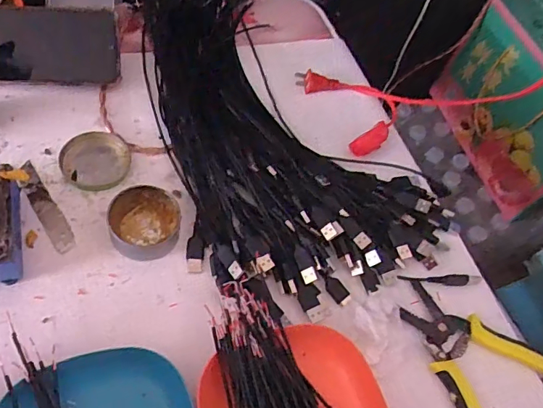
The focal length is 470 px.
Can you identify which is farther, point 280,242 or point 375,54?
point 375,54

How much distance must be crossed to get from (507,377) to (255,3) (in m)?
0.519

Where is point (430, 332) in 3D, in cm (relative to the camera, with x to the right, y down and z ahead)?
(14.0, 11.4, 43.2)

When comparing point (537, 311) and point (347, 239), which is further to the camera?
point (537, 311)

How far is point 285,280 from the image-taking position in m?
0.419

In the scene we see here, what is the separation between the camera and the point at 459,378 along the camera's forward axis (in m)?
0.406

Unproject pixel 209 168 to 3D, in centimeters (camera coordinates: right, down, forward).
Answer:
(-6.0, -3.4, 45.6)

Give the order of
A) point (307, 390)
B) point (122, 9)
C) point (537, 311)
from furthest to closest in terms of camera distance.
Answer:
point (537, 311), point (122, 9), point (307, 390)

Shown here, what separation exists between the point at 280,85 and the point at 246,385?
34.8 cm

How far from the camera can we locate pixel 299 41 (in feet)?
1.999

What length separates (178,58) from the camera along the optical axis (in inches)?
20.60

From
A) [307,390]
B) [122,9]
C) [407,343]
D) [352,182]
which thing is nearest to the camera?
[307,390]

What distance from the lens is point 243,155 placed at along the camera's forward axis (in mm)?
469

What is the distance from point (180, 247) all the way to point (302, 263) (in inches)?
4.43

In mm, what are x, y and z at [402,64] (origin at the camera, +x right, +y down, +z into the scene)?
(246, -263, 911)

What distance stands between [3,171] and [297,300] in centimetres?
27.5

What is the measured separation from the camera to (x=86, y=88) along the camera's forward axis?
1.648 ft

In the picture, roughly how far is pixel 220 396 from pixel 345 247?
6.85 inches

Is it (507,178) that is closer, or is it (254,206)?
(254,206)

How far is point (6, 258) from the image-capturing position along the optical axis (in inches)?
14.01

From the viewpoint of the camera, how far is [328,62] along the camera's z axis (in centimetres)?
60.1

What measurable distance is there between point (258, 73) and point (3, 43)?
0.312 m

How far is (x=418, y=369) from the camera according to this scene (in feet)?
1.374
